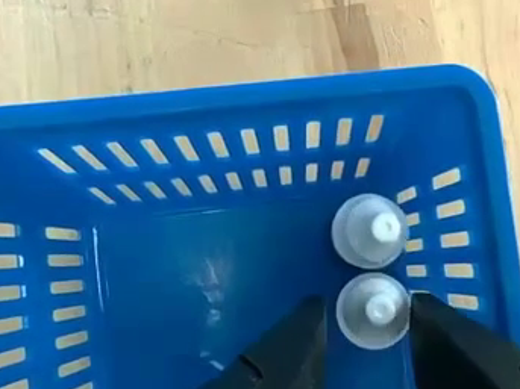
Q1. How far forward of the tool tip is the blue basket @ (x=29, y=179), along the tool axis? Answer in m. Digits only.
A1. 0.009

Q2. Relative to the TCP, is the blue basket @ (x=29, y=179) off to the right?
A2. no

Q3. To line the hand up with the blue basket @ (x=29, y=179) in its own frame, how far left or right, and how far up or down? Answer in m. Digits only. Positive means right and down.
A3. -0.076, -0.030

